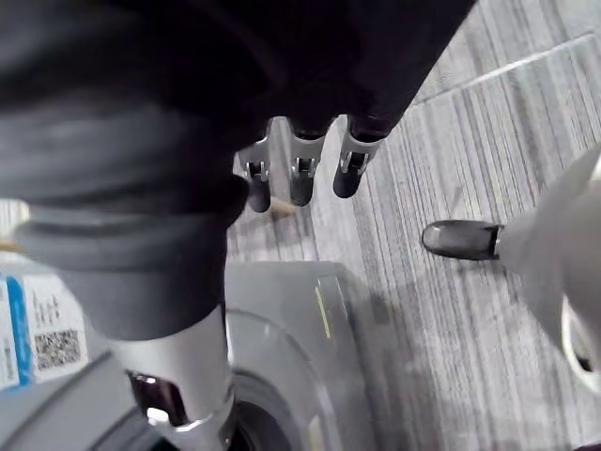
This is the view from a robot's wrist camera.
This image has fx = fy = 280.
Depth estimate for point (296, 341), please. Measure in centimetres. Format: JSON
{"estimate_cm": 40.8}
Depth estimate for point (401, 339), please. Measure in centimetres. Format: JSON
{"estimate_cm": 57.6}
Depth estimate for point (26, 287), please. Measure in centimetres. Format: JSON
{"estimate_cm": 19.8}
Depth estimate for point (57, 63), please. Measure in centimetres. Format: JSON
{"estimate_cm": 3.2}
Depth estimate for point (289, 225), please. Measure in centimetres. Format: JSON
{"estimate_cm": 71.1}
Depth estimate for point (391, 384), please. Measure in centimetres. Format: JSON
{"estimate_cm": 58.7}
